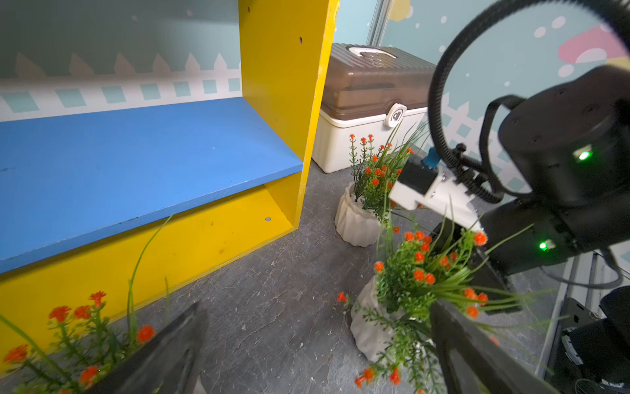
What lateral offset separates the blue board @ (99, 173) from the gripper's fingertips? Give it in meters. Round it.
left by 0.22 meters
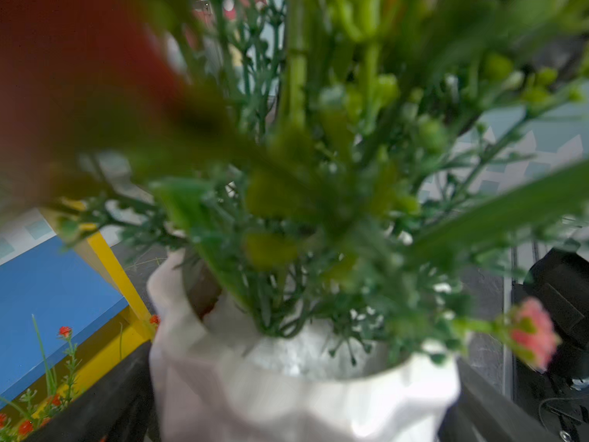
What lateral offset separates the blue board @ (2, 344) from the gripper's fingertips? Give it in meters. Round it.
left by 0.26 meters
